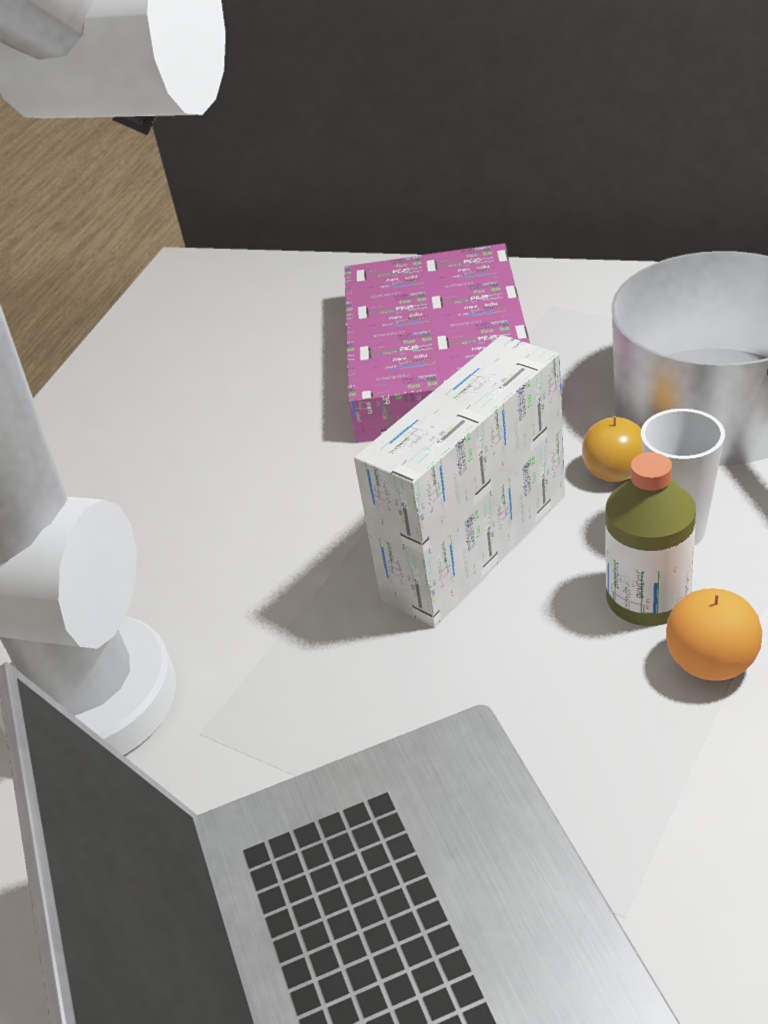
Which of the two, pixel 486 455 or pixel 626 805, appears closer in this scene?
pixel 626 805

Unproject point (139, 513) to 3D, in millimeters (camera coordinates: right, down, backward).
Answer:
(-243, 1, -1136)

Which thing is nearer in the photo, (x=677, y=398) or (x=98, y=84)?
(x=98, y=84)

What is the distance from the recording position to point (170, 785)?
880mm

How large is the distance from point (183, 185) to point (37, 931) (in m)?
1.221

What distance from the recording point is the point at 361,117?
1.435 metres

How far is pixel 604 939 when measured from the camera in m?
0.727

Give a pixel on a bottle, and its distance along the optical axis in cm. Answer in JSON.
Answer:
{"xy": [649, 543], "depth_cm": 87.6}

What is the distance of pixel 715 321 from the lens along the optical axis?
1189 mm

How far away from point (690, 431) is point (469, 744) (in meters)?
0.335

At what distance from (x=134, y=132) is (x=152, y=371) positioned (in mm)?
3022

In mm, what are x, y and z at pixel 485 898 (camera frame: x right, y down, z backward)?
(67, 256, -760)

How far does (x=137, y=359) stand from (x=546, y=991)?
896 millimetres

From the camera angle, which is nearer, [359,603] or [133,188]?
[359,603]

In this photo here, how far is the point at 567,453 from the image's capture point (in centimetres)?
111.7

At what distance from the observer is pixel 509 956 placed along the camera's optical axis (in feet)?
2.386

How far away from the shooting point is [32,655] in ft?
2.806

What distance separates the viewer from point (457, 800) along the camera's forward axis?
2.691 ft
